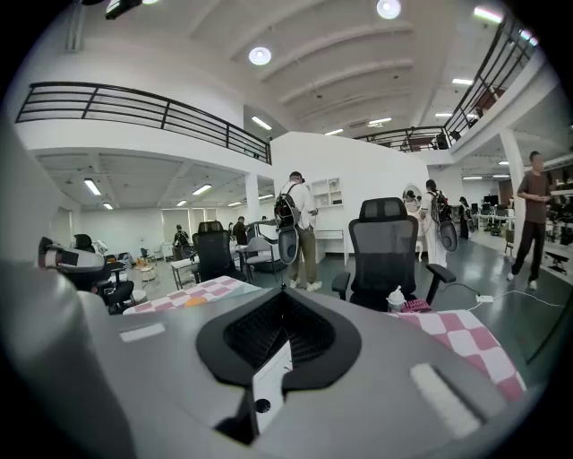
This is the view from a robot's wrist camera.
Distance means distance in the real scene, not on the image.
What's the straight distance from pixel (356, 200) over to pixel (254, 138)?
3.5 m
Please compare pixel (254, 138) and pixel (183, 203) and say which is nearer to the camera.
pixel (254, 138)
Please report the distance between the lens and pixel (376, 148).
2.5 m
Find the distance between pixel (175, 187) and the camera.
3.8 m
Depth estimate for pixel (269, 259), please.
2.4 m
